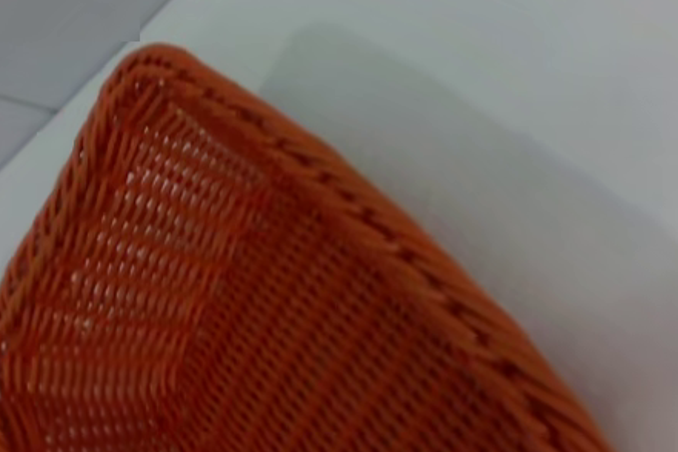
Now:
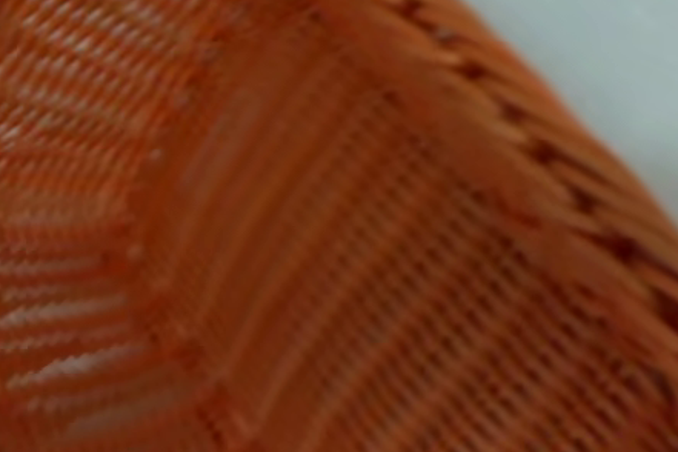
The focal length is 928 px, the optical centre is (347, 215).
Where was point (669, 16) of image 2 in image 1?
[553, 191]
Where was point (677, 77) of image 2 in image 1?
[564, 236]
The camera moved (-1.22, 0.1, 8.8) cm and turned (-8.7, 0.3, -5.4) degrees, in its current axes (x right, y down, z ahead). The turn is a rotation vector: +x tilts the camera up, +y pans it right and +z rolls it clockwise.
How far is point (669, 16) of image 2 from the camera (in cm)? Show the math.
Match in image 1: (553, 191)
Lens distortion: small
Corrected for the turn = (553, 191) rotated by (8.7, -0.3, 5.4) degrees = (559, 68)
Shift in x = 559 - 669 = -110 px
Pixels from centre = 559 - 347 = 212 px
Depth = (focal length × move right - pixels from centre × move ahead) / shift = (928 × (-1.22) - 212 × 8.8) / (-110) = (-1132.16 - 1865.6) / (-110) = -2997.76 / (-110) = 27.3 cm
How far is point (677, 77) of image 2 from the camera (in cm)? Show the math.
Match in image 1: (564, 236)
Lens distortion: small
Corrected for the turn = (564, 236) rotated by (8.7, -0.3, 5.4) degrees = (564, 115)
Shift in x = 564 - 677 = -113 px
Pixels from centre = 564 - 347 = 217 px
Depth = (focal length × move right - pixels from centre × move ahead) / shift = (928 × (-1.22) - 217 × 8.8) / (-113) = (-1132.16 - 1909.6) / (-113) = -3041.76 / (-113) = 26.9 cm
